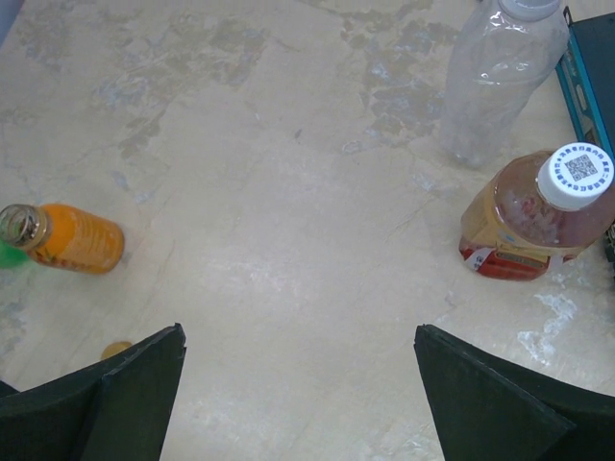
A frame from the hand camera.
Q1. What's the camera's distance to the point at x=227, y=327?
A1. 41.6 centimetres.

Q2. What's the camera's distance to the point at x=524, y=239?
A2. 24.5 centimetres.

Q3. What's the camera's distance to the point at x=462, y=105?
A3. 29.6 centimetres.

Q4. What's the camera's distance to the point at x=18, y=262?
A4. 47.4 centimetres.

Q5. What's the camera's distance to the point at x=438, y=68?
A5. 42.7 centimetres.

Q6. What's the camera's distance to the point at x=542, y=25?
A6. 22.5 centimetres.

